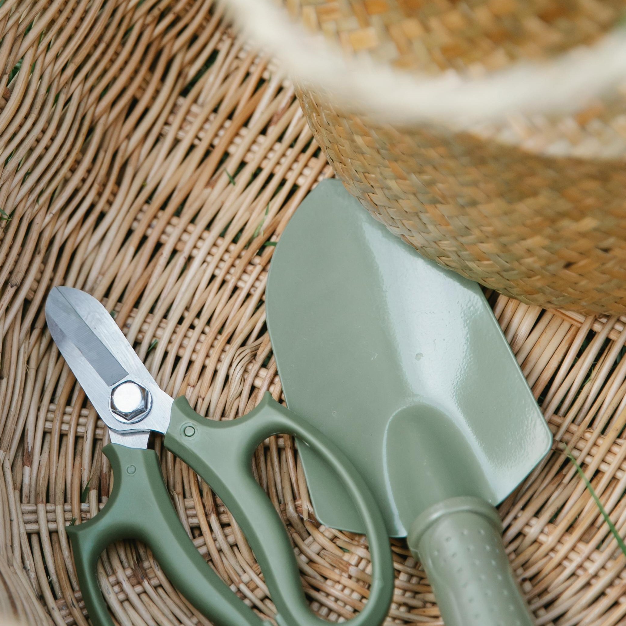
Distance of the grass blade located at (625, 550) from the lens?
58.6 centimetres
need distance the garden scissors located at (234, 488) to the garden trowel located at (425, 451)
8.1 centimetres
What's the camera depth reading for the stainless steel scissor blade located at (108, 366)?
63.6 centimetres
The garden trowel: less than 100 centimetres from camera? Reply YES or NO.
YES
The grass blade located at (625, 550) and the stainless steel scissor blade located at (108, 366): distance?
23.1 centimetres
